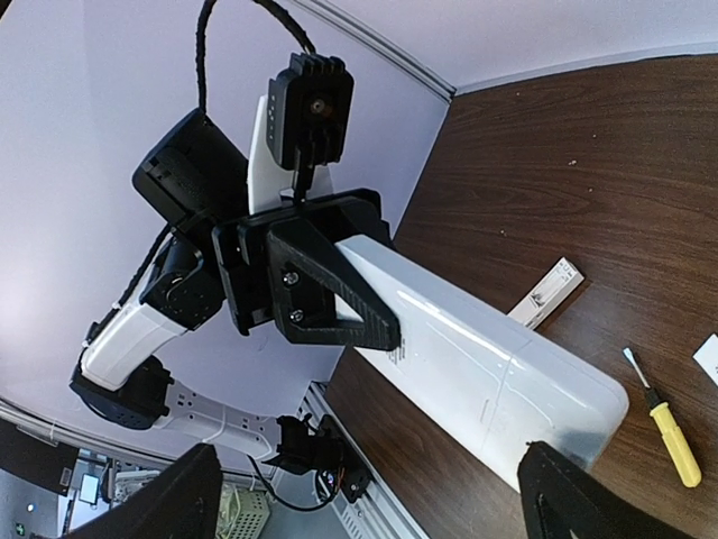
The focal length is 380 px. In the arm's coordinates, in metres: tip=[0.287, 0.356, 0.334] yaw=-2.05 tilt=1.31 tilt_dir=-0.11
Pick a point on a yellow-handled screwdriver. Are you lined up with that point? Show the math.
Yellow-handled screwdriver: at (674, 438)
Where the gripper would land if it went straight down: (495, 477)
Offset right in the picture ~ 0.023 m
Offset up in the picture ~ 0.017 m
Picture right, in the arm's axes = (cos(yaw), sin(yaw)) = (cos(-2.05), sin(-2.05)) = (-0.461, -0.887)
Picture up, in the arm's axes = (-sin(yaw), cos(yaw)) = (0.887, -0.461)
Move = offset right * picture right + offset up * picture up = 0.023 * (-0.461, -0.887) + 0.017 * (0.887, -0.461) = (0.004, -0.028) m
Goal = tip + move = (0.287, 0.356) + (0.004, -0.028) = (0.291, 0.328) m
Distance to move = sqrt(0.004**2 + (-0.028)**2) = 0.028 m
Lined up (within 0.02 m)? 0.028 >= 0.02, so no
